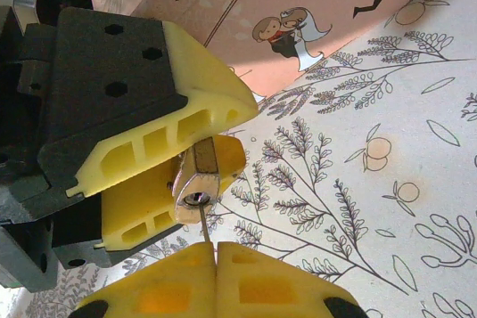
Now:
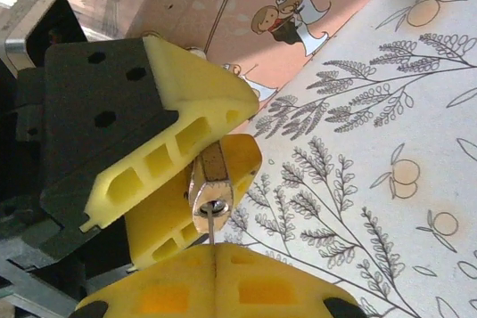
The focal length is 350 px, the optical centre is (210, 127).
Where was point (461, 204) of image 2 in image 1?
[424, 175]
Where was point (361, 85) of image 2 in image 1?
[347, 73]
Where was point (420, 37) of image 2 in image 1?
[405, 34]
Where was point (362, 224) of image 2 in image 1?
[333, 194]
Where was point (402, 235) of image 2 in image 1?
[369, 203]
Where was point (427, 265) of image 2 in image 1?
[388, 228]
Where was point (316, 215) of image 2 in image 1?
[290, 186]
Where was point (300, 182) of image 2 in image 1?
[280, 157]
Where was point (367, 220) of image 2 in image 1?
[339, 190]
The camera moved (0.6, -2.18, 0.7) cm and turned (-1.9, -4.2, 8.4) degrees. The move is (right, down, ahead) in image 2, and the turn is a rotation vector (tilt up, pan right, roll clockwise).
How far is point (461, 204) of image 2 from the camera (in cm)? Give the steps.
Match in image 1: (424, 175)
Lens distortion: small
Corrected for the turn = (424, 175) rotated by (1.9, 4.2, -8.4) degrees = (464, 130)
Shift in y = 130 - 204 = -74 px
Pixels from centre = 130 - 127 = 3 px
Depth = (focal length * move down - pixels from centre * move ahead) / shift = (350 * (-2.18) - 3 * 0.7) / (-74) = (-763 - 2.1) / (-74) = -765.1 / (-74) = 10.3 cm
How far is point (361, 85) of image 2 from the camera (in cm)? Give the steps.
Match in image 1: (347, 73)
Lens distortion: small
Corrected for the turn = (347, 73) rotated by (1.9, 4.2, -8.4) degrees = (368, 37)
Shift in y = 37 - 85 = -48 px
Pixels from centre = 37 - 127 = -90 px
Depth = (focal length * move down - pixels from centre * move ahead) / shift = (350 * (-2.18) - (-90) * 0.7) / (-48) = (-763 - (-63)) / (-48) = -700 / (-48) = 14.6 cm
